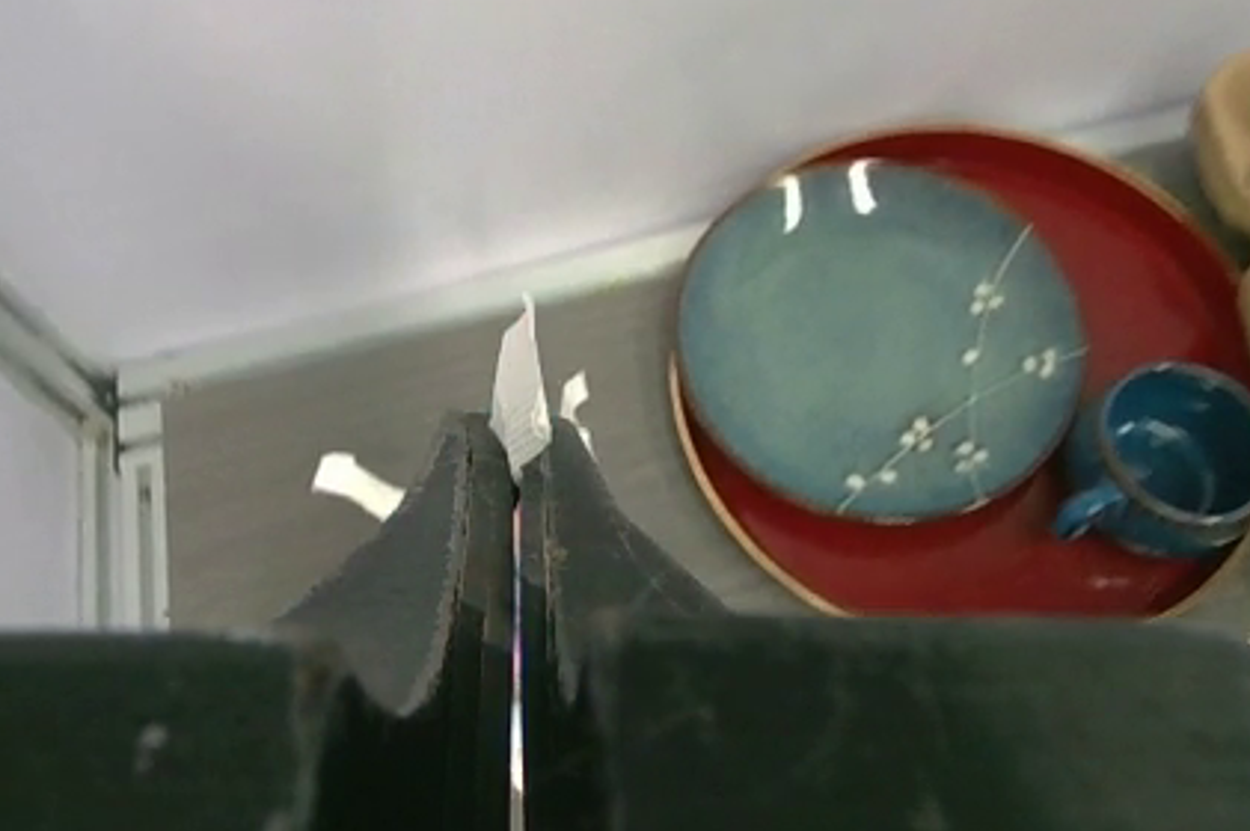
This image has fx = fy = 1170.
the blue plate near <880, 327> - width = 20.7 centimeters.
depth at the little blue mug near <1177, 449> = 55.9 centimeters.
measured depth of the blue plate near <880, 327> = 62.8 centimeters.
